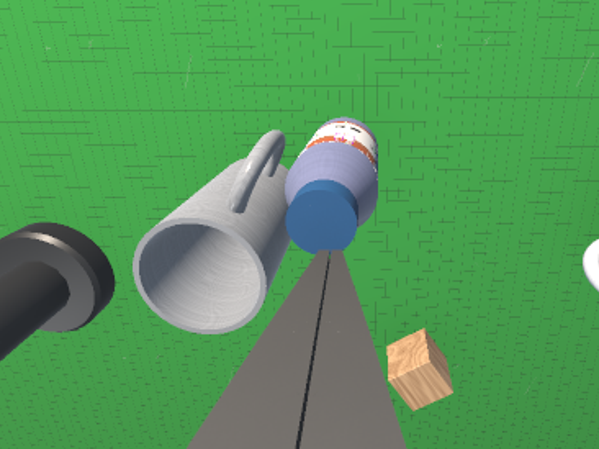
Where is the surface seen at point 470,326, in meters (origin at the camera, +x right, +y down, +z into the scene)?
(0.140, 0.082, 0.309)

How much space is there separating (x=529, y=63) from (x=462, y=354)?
9.24 inches

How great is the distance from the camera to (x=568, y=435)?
1.111ft

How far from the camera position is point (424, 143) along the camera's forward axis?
25.2cm

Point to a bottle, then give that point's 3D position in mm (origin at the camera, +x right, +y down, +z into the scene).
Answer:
[331,187], at (14, -16, 160)

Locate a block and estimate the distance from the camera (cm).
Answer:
(418, 369), 29.1 cm

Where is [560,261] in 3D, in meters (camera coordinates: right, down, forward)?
(0.196, 0.028, 0.270)

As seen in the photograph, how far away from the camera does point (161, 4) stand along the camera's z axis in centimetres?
24.8

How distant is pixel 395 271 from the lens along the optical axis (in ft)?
0.98

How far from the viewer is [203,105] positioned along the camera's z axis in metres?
0.27

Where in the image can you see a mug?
[208,259]

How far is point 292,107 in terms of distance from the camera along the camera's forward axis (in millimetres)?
260

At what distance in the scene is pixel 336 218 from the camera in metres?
0.16

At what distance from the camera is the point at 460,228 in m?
0.27
